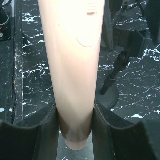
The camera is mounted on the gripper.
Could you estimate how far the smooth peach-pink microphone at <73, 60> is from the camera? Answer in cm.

7.1

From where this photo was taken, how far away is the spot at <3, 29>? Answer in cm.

53.1

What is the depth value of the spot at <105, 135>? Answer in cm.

6.5

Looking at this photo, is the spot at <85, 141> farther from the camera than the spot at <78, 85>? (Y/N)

Y

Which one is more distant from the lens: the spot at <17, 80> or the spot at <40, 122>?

spot at <17, 80>

